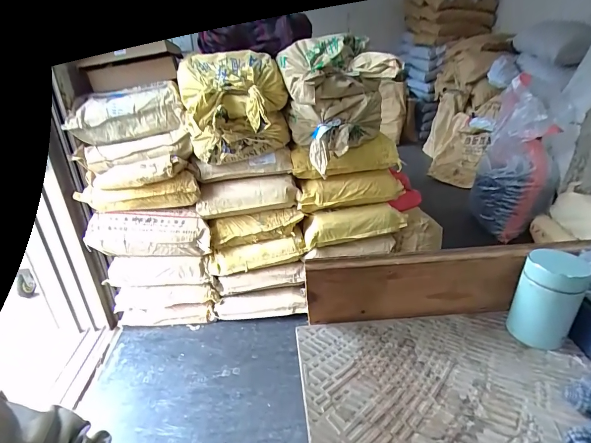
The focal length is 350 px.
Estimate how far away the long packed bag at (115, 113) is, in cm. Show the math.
Opposite edges: (61, 126), (183, 104)
Real size ≈ 43.2 cm
Size in the image = √((183 − 61)² + (126 − 104)²) = 124 px
Depth = focal length × real size / size in the image = 350 × 43.2 / 124 = 121.9 cm
